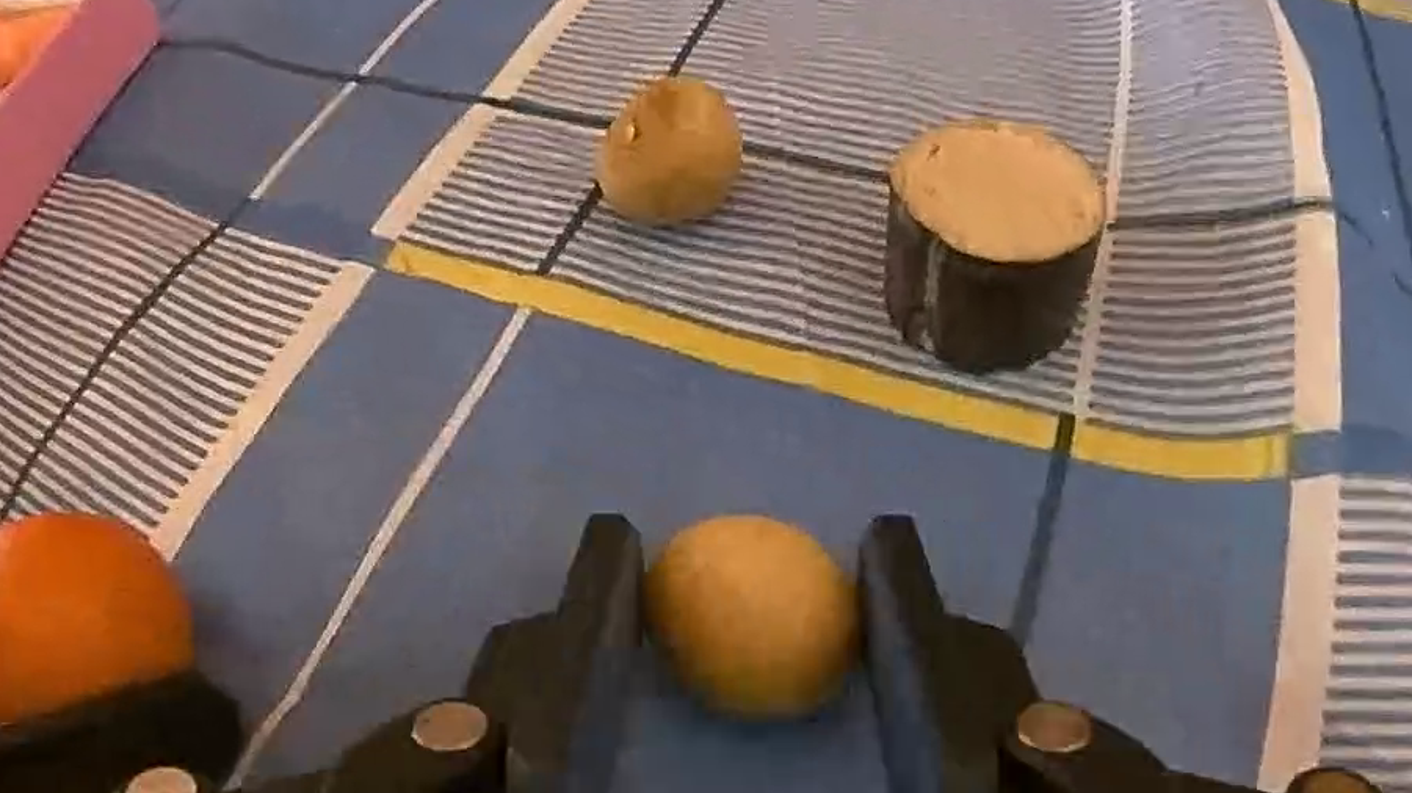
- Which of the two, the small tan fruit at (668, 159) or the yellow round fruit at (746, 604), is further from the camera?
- The small tan fruit
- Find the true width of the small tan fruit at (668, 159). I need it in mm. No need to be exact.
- 24 mm
